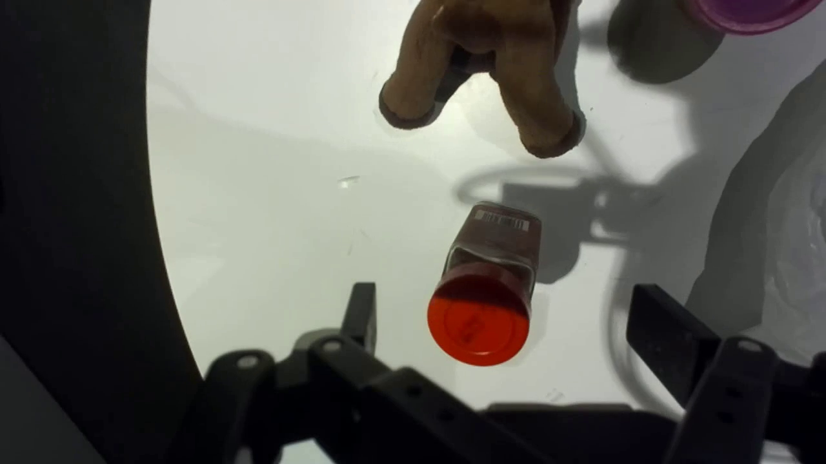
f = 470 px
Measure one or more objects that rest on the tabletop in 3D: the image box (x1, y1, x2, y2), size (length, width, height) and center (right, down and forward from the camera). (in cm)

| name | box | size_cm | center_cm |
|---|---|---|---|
| red-capped spice jar | [428, 202, 541, 366] | [4.2, 4.0, 11.0] | [4.2, 1.8, 24.5] |

